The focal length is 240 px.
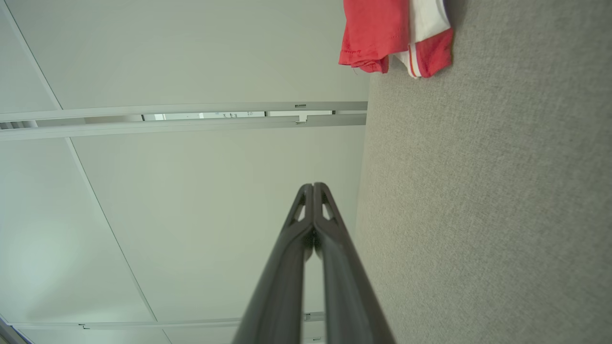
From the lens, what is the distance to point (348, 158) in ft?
2.68

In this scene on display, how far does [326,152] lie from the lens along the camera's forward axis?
0.80 metres

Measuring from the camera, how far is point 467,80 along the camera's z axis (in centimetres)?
17.6

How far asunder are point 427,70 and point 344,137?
0.58 m

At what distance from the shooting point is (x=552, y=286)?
123mm

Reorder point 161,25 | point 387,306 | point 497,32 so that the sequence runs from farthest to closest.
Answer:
point 161,25 > point 387,306 > point 497,32

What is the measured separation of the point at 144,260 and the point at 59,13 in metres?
0.84

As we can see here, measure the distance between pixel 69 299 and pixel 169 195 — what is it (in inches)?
29.66

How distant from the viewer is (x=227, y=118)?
0.73 metres

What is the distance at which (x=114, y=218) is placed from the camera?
824 millimetres

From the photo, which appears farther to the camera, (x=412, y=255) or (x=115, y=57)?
(x=115, y=57)

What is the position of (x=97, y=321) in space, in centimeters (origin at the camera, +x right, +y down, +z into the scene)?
(-96.4, 70.8, 104.3)

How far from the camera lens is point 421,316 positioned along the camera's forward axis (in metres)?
0.25

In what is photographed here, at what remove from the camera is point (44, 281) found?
3.011 ft

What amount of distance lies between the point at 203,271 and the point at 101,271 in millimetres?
407

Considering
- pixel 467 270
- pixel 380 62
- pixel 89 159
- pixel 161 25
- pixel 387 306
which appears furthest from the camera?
pixel 89 159

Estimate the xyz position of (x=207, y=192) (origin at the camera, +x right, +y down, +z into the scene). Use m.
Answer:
(-0.337, 0.078, 0.818)

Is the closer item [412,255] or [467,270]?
[467,270]

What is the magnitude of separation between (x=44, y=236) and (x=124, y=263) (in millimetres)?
296

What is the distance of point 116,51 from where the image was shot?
25.07 inches

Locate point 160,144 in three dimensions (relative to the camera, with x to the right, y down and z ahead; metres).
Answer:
(-0.453, -0.080, 0.736)

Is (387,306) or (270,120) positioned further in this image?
(270,120)

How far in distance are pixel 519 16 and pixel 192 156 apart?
798 mm
